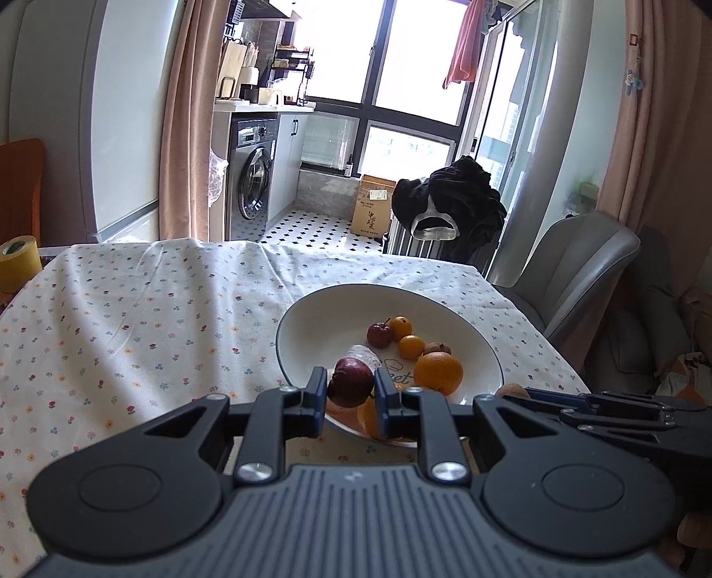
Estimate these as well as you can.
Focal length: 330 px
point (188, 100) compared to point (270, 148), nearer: point (188, 100)
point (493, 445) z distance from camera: 2.8 inches
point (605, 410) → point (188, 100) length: 49.5 inches
